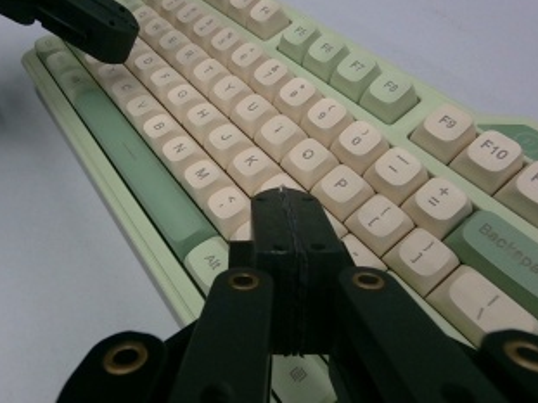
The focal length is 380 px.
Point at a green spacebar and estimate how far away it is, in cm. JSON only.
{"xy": [184, 225], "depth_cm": 14.7}
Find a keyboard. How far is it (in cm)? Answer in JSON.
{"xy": [248, 104], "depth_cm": 17.4}
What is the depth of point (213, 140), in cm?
16.7
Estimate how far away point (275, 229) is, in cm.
8.5
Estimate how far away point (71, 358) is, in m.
0.153
